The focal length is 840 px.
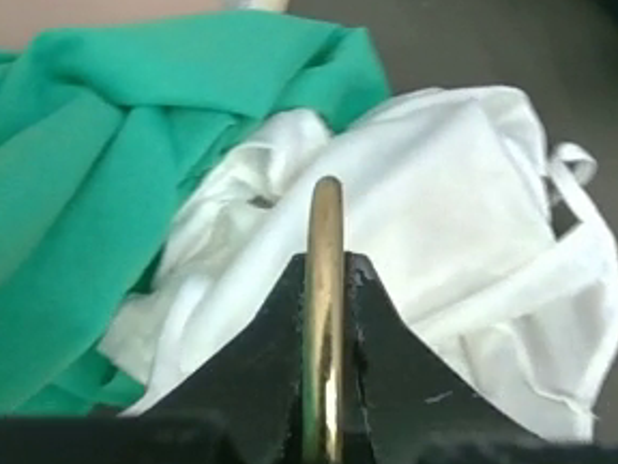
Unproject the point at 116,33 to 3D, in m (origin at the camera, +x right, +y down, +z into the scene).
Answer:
(-0.062, -0.064, 0.268)

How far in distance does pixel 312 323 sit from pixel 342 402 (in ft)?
0.079

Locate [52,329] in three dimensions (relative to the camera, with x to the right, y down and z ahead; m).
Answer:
(-0.070, 0.026, 0.233)

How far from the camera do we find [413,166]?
0.299m

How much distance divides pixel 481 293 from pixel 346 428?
0.795 ft

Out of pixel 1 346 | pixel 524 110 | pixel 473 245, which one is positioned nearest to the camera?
pixel 1 346

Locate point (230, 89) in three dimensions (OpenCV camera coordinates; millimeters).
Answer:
(-26, -47, 276)

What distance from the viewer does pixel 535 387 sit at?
1.084 feet

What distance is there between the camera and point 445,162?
307 mm

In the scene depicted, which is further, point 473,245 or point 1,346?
point 473,245

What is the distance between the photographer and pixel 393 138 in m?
0.301

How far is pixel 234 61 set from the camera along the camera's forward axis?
11.13 inches

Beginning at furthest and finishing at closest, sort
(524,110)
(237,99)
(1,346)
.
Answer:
(524,110)
(237,99)
(1,346)

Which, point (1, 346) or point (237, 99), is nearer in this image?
point (1, 346)

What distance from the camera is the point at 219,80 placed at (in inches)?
10.83

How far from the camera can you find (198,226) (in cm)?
28.8

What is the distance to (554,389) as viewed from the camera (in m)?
0.330

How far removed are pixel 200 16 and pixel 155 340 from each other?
0.112 metres

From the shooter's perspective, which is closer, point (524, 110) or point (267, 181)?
point (267, 181)

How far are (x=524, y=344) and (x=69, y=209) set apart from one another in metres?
0.184

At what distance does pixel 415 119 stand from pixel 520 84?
0.325ft

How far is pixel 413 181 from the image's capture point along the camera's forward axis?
0.980 ft
